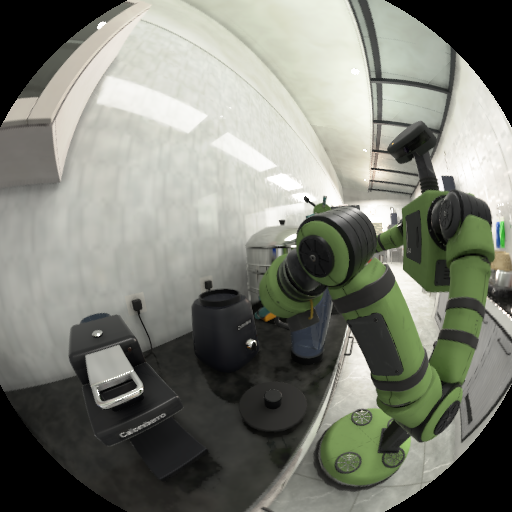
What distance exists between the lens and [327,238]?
4.73 inches

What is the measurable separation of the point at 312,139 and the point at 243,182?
9.567ft

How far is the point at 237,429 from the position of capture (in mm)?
240

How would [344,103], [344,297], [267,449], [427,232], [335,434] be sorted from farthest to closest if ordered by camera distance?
[344,103] → [335,434] → [427,232] → [267,449] → [344,297]

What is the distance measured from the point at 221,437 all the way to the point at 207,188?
943mm

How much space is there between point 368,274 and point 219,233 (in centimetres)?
81.8

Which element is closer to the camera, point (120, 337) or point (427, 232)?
point (120, 337)

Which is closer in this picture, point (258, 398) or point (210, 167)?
point (258, 398)

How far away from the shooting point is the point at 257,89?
1.18 meters

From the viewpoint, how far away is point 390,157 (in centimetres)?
311.3

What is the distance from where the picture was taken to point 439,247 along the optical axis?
8.45 inches

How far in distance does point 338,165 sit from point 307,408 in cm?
635.2

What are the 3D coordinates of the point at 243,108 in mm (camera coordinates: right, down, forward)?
(-98, -1152, 1000)

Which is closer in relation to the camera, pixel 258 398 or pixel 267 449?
pixel 267 449

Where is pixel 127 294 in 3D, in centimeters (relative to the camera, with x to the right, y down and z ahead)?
(-45.8, 13.7, 48.6)

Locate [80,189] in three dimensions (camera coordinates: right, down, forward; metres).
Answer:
(-0.569, -0.216, 0.319)

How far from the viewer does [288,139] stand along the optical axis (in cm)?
170.7

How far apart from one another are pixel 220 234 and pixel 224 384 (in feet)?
2.27

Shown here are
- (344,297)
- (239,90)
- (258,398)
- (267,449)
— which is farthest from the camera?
(239,90)

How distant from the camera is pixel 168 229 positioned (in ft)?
2.08

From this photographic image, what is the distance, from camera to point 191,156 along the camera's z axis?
69.5 centimetres

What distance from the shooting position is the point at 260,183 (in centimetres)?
119.8

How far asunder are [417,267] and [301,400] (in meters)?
0.44
